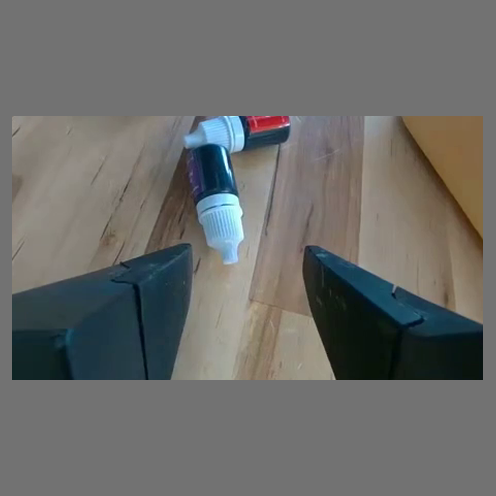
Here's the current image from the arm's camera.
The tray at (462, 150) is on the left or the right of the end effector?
right
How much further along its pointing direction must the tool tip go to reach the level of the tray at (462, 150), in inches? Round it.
about 2 inches
